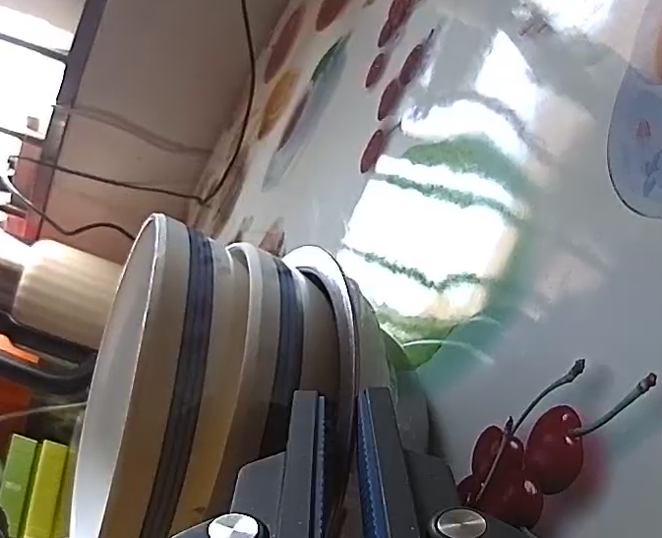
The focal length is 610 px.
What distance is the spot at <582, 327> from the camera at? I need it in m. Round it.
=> About 0.13 m.
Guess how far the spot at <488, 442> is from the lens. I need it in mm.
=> About 142 mm.
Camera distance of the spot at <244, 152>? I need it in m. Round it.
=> Roughly 0.56 m.
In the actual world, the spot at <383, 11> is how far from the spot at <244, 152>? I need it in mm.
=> About 264 mm apart.
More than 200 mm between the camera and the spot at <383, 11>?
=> yep
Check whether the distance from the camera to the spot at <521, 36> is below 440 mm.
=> yep
